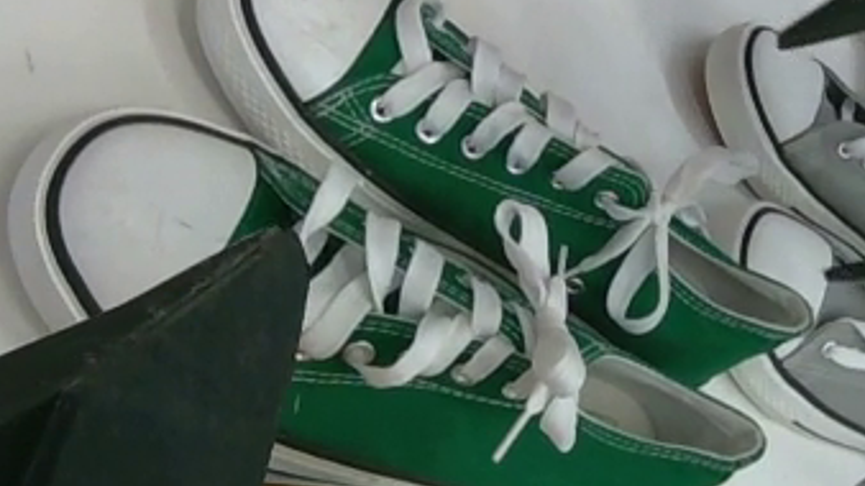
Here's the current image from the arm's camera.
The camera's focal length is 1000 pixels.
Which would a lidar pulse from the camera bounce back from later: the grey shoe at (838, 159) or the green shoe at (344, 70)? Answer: the grey shoe
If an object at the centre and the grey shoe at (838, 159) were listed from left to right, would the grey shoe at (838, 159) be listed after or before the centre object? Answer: after
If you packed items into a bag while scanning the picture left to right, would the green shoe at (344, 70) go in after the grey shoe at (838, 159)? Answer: no
